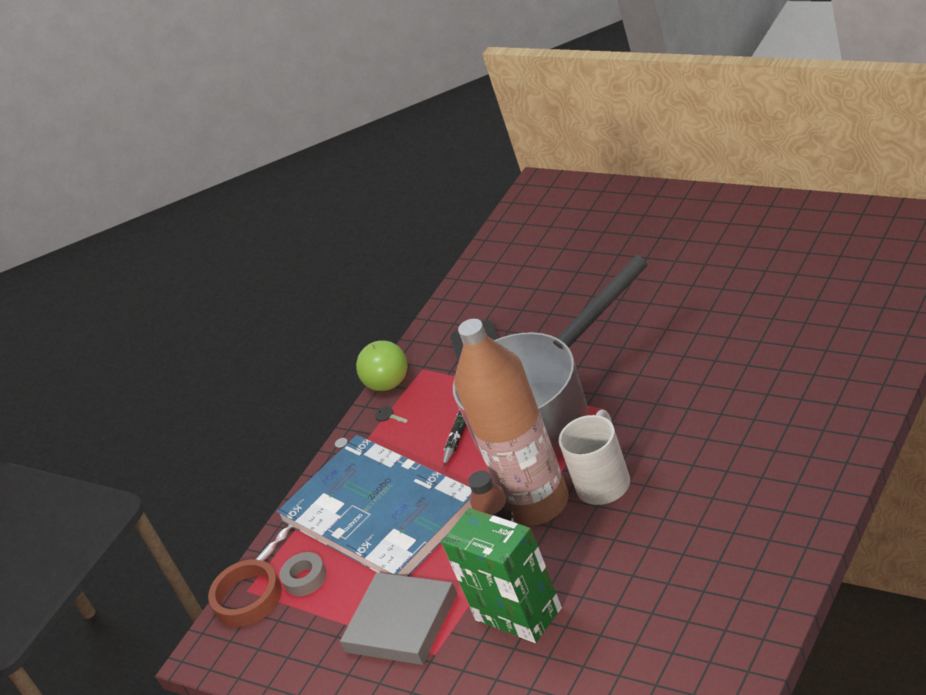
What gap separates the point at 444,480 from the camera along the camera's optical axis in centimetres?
230.5

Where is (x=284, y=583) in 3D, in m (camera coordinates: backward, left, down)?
(-2.250, 0.236, 0.311)

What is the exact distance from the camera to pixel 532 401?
2.13 m

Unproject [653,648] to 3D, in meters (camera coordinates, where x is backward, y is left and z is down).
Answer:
(-2.018, -0.226, 0.356)

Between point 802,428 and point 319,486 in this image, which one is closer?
point 802,428

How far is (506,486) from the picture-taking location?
7.169ft

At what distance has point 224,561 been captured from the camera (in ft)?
12.31

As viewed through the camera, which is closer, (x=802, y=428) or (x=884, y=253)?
(x=802, y=428)

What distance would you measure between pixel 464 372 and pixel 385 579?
0.31 m

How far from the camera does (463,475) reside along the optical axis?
2333 mm

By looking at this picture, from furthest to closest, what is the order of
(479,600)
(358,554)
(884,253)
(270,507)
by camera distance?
1. (270,507)
2. (884,253)
3. (358,554)
4. (479,600)

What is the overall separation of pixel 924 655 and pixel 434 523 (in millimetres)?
1212

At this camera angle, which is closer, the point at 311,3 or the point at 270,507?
the point at 270,507

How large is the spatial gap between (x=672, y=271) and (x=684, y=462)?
400mm

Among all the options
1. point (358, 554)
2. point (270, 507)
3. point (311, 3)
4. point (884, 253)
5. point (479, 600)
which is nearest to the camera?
point (479, 600)

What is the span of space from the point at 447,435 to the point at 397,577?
0.28 meters

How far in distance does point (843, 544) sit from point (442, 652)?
1.658ft

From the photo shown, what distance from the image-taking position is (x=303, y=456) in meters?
3.94

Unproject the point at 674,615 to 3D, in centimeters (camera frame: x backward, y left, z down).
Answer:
(-204.6, -25.4, 32.1)

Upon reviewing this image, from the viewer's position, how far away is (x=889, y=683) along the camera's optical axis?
3020mm

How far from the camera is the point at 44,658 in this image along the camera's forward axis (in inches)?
145.19

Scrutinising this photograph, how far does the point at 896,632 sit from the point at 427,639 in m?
1.30

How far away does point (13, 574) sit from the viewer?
10.528 feet
